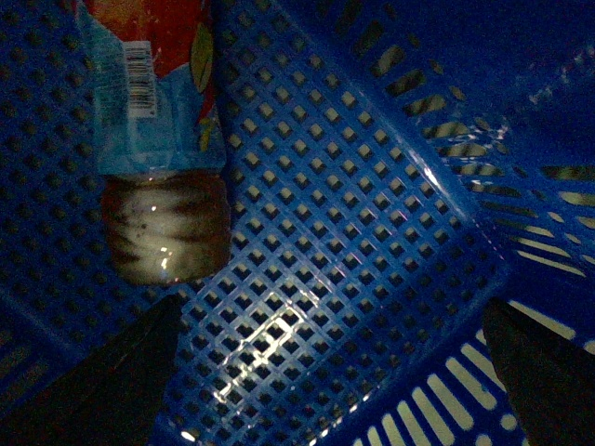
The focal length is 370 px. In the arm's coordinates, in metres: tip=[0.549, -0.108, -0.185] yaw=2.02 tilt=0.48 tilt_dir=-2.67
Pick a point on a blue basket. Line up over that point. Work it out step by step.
Blue basket: at (336, 334)
Going straight down, the gripper lands at: (311, 253)
Offset right in the picture: about 0.018 m
Offset up in the picture: about -0.057 m
Picture right, in the arm's axes = (cos(yaw), sin(yaw)) = (cos(2.02), sin(2.02)) = (-0.434, 0.901)
Picture up, in the arm's axes = (-sin(yaw), cos(yaw)) = (-0.901, -0.434)
Move = offset right * picture right + offset up * picture up = 0.018 * (-0.434, 0.901) + (-0.057) * (-0.901, -0.434) = (0.044, 0.041) m
New position = tip + move = (0.549, -0.108) + (0.044, 0.041) = (0.593, -0.067) m
Length of the move = sqrt(0.044^2 + 0.041^2) = 0.060 m
Lined up already (within 0.02 m)? 0.060 >= 0.02, so no
